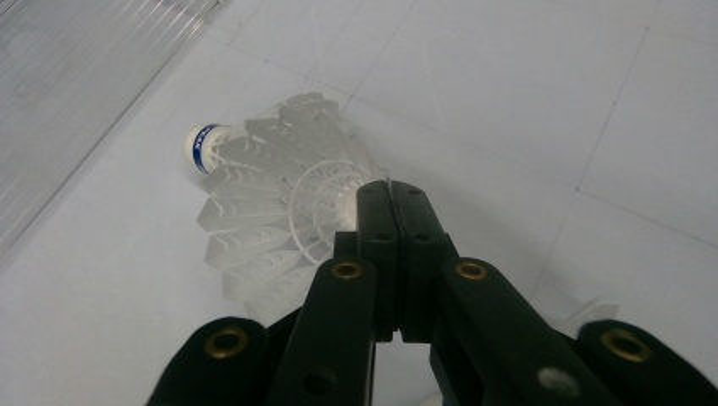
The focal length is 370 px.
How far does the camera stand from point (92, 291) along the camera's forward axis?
0.182m

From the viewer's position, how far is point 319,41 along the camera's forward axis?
21.9cm

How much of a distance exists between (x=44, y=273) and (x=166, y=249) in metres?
0.067

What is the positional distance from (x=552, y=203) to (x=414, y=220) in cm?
10.7

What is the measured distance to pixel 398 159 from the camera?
0.185m

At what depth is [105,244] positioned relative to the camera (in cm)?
19.1

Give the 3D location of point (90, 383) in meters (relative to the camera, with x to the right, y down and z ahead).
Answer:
(-0.122, 0.083, 0.167)

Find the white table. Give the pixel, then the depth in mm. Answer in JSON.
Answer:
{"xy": [524, 76], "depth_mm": 192}

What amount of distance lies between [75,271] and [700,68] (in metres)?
0.330

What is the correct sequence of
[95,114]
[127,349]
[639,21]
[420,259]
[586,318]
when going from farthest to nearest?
[95,114]
[639,21]
[127,349]
[586,318]
[420,259]

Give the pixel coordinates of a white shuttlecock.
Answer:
[261, 195]

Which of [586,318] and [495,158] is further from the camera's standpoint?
[495,158]

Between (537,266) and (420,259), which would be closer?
(420,259)

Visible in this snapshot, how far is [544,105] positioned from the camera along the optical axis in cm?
18.5

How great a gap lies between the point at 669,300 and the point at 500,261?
2.63 inches

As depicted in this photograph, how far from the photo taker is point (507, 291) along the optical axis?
0.220ft

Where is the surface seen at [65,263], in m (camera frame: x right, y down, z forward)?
(-0.152, 0.031, 0.190)

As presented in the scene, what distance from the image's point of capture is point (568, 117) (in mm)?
181

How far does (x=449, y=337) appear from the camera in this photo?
0.072 metres
